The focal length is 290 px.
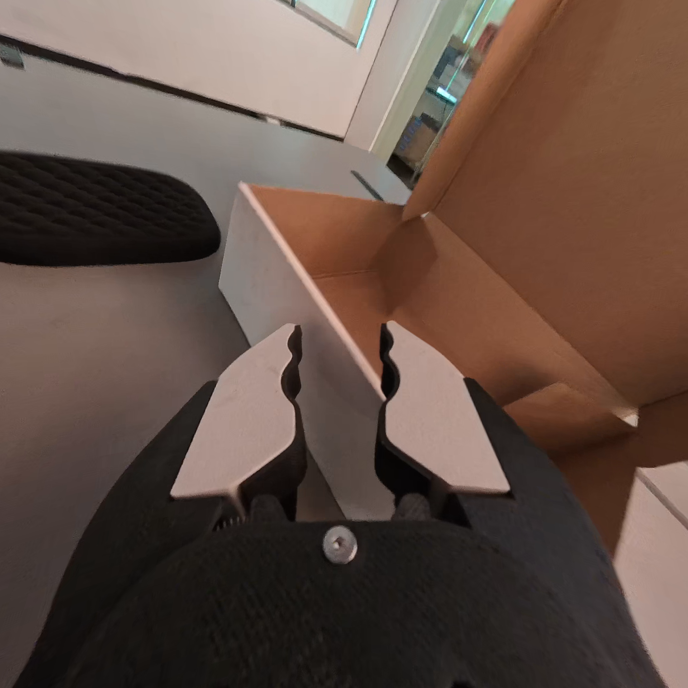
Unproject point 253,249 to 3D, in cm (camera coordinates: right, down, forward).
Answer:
(-6.5, -6.8, 20.6)

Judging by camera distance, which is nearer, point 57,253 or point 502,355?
point 57,253

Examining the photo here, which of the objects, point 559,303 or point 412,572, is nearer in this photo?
point 412,572

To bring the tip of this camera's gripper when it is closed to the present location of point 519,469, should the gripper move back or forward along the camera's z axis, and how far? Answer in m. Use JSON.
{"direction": "back", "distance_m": 0.079}

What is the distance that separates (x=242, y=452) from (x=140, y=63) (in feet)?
9.842

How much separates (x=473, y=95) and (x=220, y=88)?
295.8 centimetres

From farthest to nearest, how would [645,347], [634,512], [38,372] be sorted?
1. [634,512]
2. [645,347]
3. [38,372]

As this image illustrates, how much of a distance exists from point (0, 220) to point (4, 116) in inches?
7.49

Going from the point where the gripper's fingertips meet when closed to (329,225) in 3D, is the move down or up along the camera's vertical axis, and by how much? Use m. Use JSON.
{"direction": "up", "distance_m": 0.108}

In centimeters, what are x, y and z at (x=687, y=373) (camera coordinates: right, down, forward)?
(27.3, 2.4, 23.0)

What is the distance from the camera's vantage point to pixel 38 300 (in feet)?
0.659

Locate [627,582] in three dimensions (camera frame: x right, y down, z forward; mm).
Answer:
(272, 229, 277)

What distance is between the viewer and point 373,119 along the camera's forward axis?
2956 millimetres

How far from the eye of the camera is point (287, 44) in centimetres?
232.2

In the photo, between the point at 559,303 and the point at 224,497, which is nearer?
the point at 224,497

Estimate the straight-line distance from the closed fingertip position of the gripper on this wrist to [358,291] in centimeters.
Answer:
22.5

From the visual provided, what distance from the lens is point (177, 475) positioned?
0.066 meters

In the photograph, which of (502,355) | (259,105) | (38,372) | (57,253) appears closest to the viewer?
(38,372)

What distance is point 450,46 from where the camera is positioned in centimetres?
282.4

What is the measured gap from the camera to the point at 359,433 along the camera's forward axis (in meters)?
0.166

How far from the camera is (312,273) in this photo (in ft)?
1.081

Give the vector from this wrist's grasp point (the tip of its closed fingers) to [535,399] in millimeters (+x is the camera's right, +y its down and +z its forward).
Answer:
(180, 59, 124)

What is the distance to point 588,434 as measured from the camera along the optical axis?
0.252m

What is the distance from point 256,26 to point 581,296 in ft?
10.124

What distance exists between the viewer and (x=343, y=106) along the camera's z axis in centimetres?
297.8

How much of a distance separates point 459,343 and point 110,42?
2.869 metres

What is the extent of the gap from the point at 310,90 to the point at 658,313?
11.203 ft
